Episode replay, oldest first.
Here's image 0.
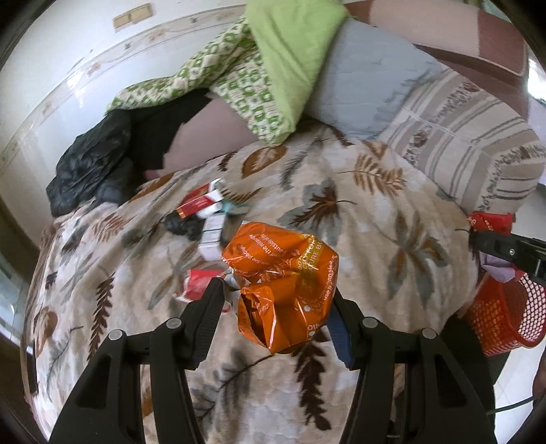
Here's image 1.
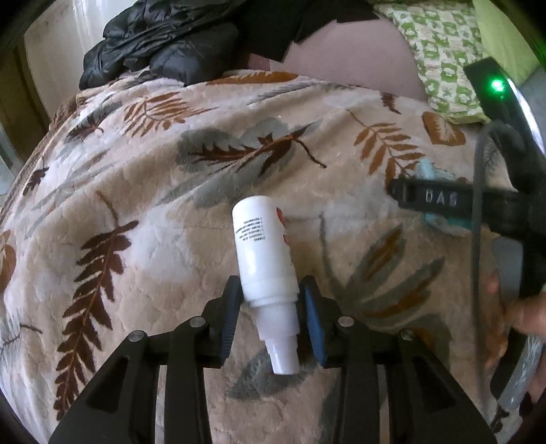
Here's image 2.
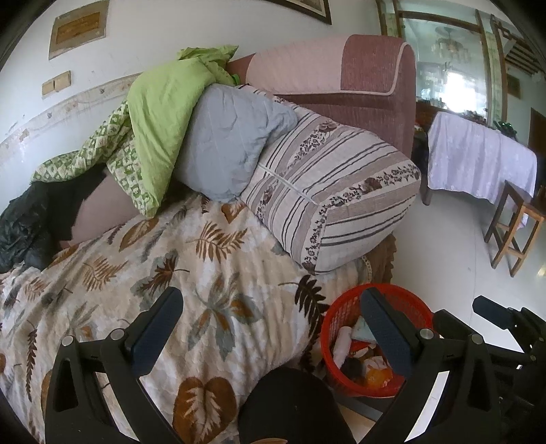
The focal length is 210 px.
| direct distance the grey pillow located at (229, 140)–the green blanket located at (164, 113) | 22.7 centimeters |
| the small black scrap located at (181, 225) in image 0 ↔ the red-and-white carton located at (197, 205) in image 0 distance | 5.4 centimeters |
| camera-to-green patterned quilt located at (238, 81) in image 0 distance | 53.5 centimeters |
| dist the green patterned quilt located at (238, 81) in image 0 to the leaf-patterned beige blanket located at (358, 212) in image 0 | 53.3 centimeters |
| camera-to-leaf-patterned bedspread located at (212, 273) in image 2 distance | 40.8 centimeters |
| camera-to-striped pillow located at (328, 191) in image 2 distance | 37.8 centimeters |
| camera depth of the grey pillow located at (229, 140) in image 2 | 57.3 centimeters |
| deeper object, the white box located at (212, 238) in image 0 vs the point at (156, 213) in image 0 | the point at (156, 213) in image 0 |
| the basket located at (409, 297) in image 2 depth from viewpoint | 30.5 centimeters |
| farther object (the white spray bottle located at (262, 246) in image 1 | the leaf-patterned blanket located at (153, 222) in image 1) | the leaf-patterned blanket |
